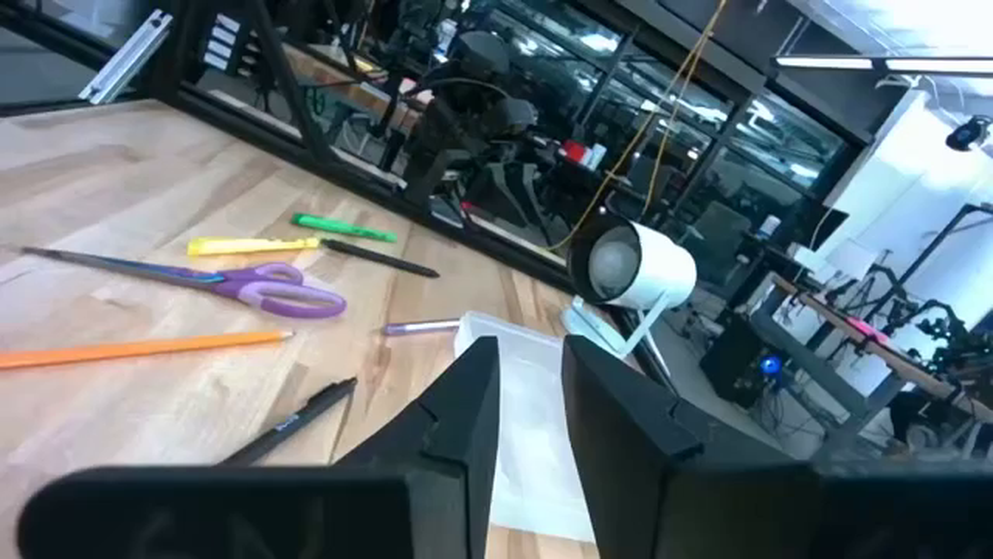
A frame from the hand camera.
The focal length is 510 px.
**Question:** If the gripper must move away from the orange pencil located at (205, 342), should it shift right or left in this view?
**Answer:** right

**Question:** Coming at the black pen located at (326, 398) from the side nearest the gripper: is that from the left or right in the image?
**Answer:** right

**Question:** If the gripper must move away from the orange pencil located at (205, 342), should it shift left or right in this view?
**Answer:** right

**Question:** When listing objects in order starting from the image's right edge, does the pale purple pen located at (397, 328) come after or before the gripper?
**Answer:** after

